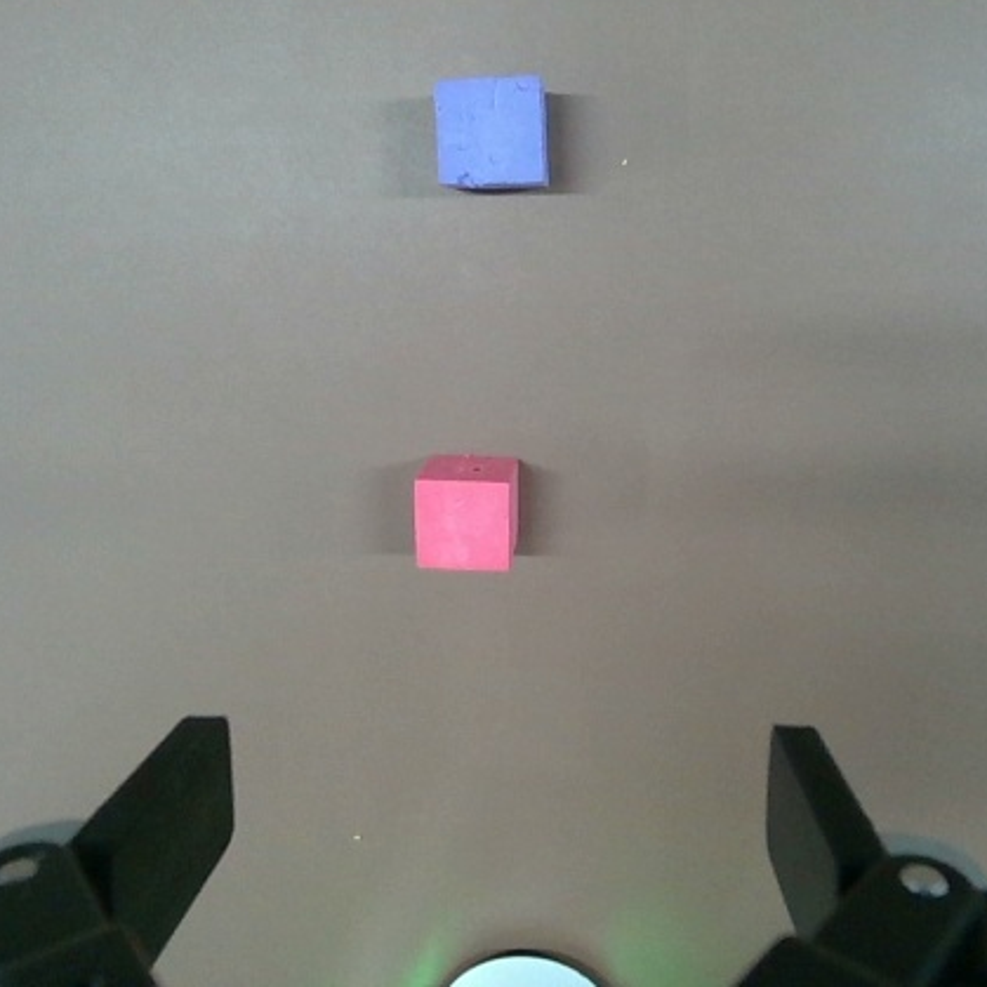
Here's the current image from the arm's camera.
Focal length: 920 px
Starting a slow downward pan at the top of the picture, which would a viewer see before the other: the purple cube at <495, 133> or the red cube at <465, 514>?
The purple cube.
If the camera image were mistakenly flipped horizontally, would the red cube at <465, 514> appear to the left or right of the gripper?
Right.
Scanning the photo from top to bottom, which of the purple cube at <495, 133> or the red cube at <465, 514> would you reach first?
The purple cube.
